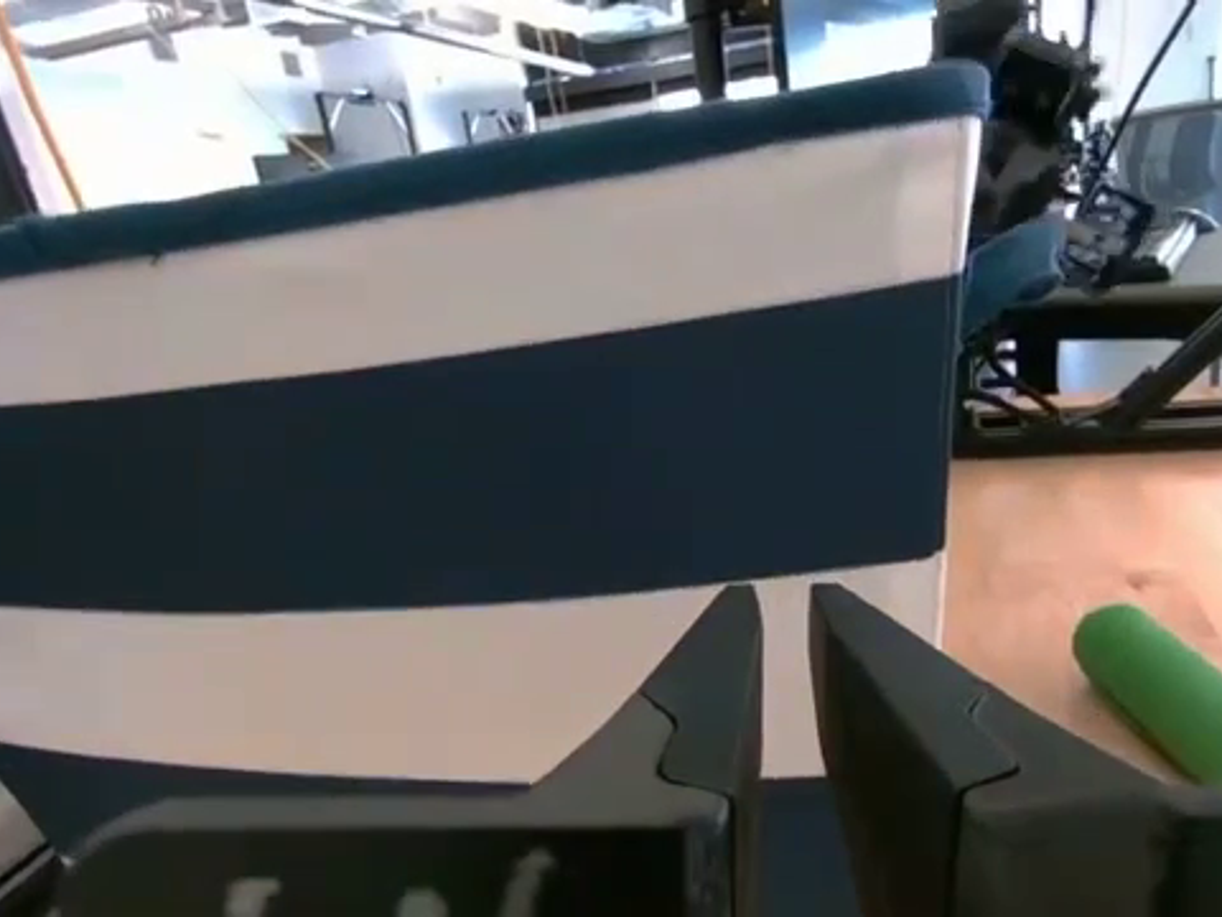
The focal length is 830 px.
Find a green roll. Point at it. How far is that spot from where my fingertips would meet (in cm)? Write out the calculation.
Where the fingertips would meet: pixel (775, 611), depth ≈ 11.0 cm
Green roll: pixel (1205, 722), depth ≈ 31.3 cm
Ahead = object depth - fingertip depth = 31.3 - 11.0 = 20.3 cm
Right of the fingertips ≈ 18.4 cm
Down from the fingertips ≈ 7.9 cm
Distance = sqrt(ahead^2 + right^2 + down^2) = sqrt(20.3^2 + 18.4^2 + 7.9^2) = 28.5 cm
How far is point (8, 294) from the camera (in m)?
0.191
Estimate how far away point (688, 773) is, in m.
0.061
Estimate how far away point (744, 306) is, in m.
0.175
